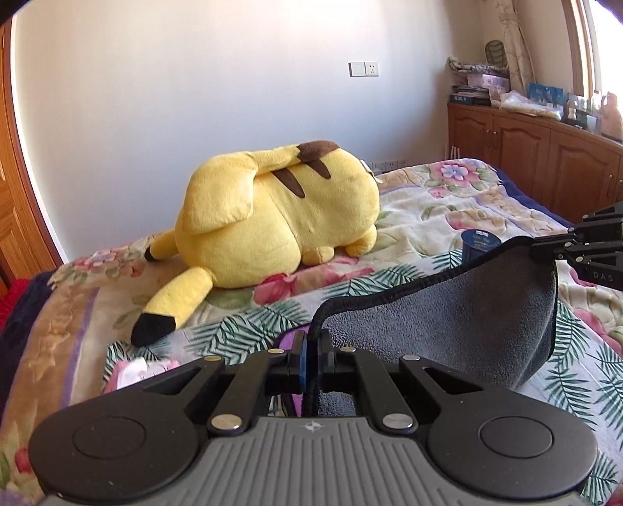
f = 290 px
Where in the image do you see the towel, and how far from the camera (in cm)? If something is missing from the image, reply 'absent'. [448, 311], 19.2 centimetres
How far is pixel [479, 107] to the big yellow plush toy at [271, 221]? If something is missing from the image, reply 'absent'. Approx. 148.7 centimetres
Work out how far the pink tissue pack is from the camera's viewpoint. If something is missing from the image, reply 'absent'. Approx. 23.2 centimetres
